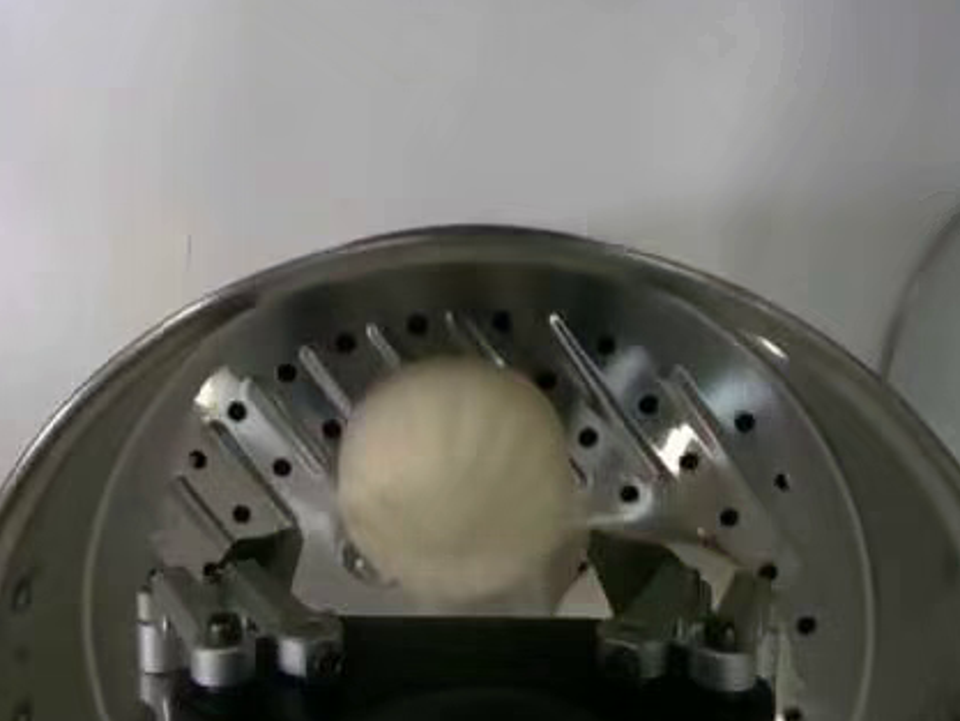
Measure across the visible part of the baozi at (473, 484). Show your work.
Physical span ~ 8.3 cm
Endpoints: (337, 484), (581, 484)
Apparent span = 581 - 337 = 244 px
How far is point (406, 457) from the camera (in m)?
0.222
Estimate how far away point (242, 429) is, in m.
0.266
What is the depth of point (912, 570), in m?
0.238
